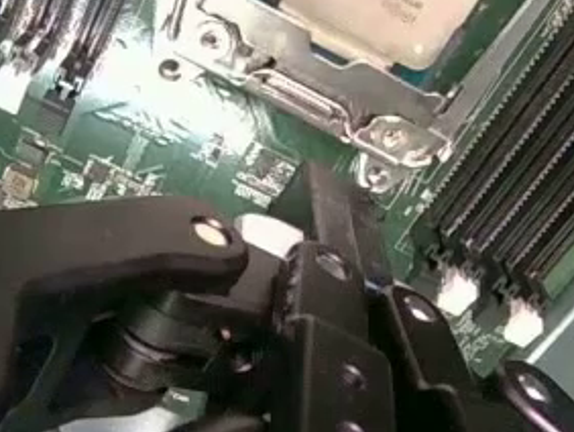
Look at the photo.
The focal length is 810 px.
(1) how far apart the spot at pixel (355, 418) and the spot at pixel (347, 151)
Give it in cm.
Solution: 12.1
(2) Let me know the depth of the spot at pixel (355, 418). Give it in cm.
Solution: 8.5
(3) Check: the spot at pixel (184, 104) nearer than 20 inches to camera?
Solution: Yes.
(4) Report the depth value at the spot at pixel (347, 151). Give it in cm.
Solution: 19.9
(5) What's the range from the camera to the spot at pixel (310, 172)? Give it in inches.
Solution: 6.3
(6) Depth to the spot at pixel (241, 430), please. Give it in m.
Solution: 0.084
